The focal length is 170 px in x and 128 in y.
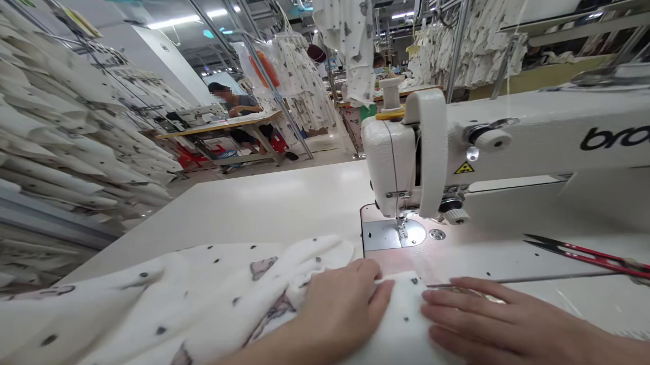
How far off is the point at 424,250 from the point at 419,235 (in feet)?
0.10

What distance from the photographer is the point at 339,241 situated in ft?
0.85

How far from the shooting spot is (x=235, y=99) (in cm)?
219.2

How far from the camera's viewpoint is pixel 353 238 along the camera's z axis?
0.27m

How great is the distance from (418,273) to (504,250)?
0.12 m

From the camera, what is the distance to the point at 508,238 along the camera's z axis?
7.31 inches

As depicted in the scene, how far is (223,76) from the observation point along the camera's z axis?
3181 millimetres

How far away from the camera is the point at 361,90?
814 mm

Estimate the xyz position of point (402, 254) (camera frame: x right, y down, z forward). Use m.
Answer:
(0.107, 0.132, 0.219)

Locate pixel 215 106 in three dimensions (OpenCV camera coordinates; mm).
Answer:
(-1068, -1002, 1985)

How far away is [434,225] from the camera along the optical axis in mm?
239

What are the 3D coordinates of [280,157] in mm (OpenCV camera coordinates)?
(-563, -434, 2435)

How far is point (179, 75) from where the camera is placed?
13.848 ft

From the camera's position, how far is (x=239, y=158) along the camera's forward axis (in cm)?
218.9
